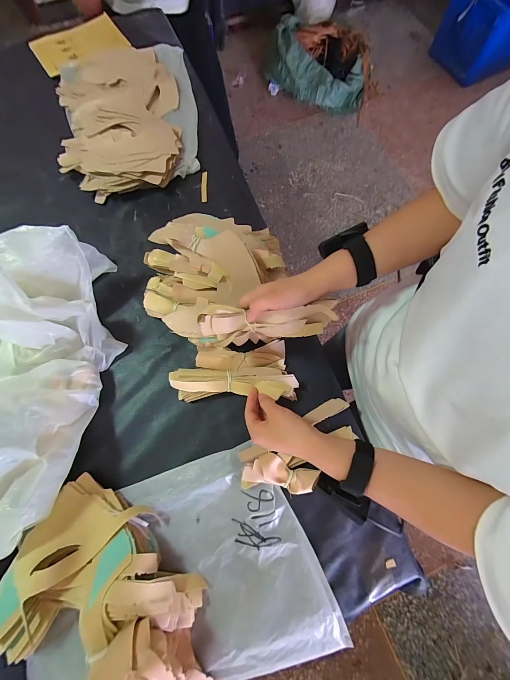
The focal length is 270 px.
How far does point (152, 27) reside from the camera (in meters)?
0.714

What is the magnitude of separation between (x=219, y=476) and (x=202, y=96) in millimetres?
812

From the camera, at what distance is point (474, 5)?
4.576 feet

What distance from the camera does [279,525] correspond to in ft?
1.295

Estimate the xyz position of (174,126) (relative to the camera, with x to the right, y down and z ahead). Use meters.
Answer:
(-0.178, -0.471, 0.604)

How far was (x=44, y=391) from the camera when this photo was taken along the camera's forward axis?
15.11 inches

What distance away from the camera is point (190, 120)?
1.985 ft

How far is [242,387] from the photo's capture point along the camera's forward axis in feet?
1.417

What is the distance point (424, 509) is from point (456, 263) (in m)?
0.247

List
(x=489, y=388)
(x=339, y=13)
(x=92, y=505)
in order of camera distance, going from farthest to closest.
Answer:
(x=339, y=13) → (x=92, y=505) → (x=489, y=388)

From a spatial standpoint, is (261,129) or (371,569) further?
(261,129)

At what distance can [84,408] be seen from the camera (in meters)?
0.405

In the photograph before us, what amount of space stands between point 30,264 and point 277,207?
51.23 inches

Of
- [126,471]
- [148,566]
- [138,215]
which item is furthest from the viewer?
[138,215]

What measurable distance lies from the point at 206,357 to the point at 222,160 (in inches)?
17.32

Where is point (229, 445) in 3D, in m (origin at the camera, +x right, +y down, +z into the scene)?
(-0.039, 0.165, 0.429)

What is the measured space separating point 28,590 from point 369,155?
6.585 ft

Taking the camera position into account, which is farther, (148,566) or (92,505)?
(92,505)

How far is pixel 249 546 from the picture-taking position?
39.5cm

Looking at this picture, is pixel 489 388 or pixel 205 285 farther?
pixel 205 285

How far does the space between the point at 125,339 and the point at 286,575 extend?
1.426 ft

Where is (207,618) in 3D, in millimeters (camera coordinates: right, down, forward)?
(-65, 377, 371)

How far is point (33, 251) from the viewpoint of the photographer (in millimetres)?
377
